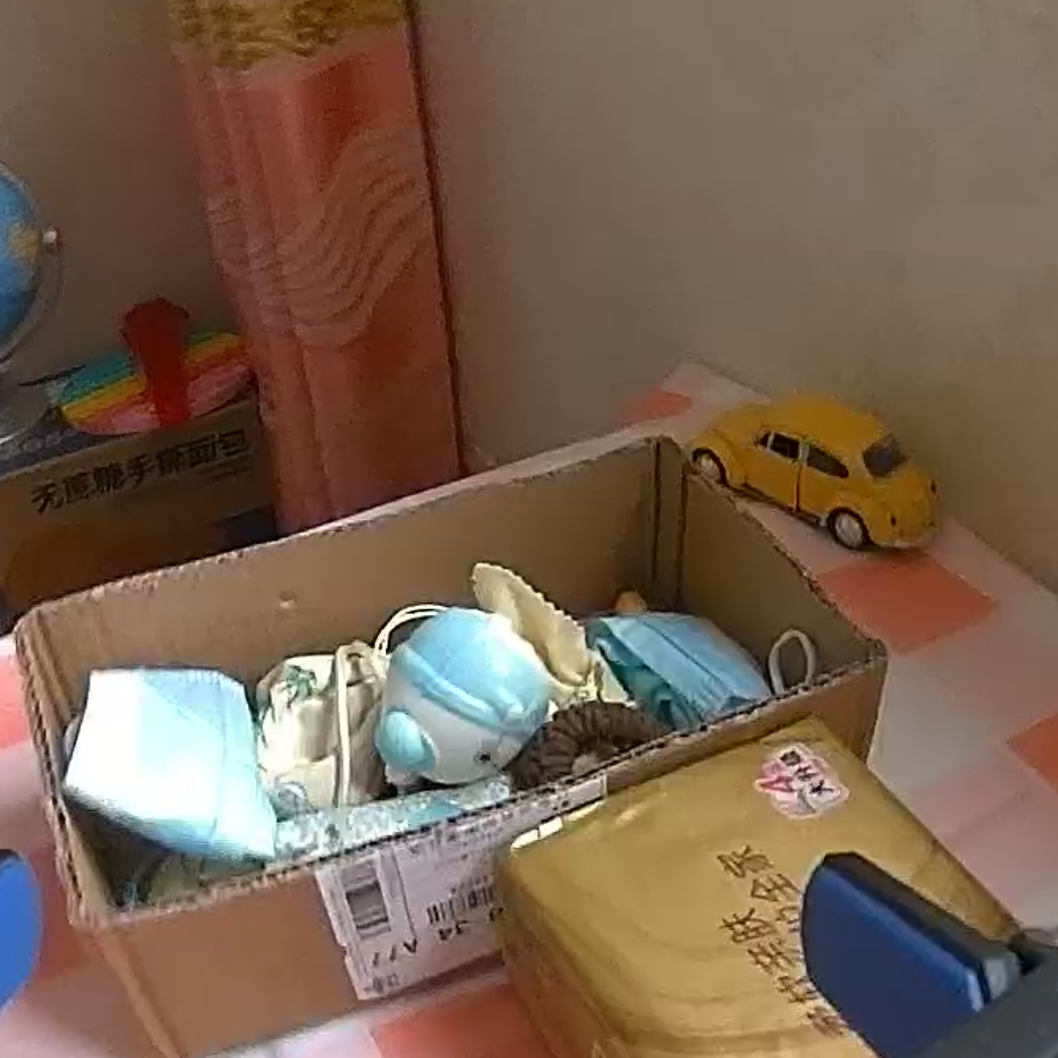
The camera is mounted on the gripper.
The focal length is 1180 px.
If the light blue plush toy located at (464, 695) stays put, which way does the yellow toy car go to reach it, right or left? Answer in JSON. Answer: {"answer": "left"}
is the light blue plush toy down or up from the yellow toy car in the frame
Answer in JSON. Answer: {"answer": "down"}
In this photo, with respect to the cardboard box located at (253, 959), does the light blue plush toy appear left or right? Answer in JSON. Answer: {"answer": "right"}
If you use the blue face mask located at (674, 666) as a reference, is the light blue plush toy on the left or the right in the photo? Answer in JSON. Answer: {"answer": "left"}
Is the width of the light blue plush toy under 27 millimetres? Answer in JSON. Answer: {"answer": false}
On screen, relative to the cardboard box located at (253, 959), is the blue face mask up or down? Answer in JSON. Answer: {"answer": "up"}
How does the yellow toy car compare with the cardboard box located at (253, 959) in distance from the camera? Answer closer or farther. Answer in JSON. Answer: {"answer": "farther"}
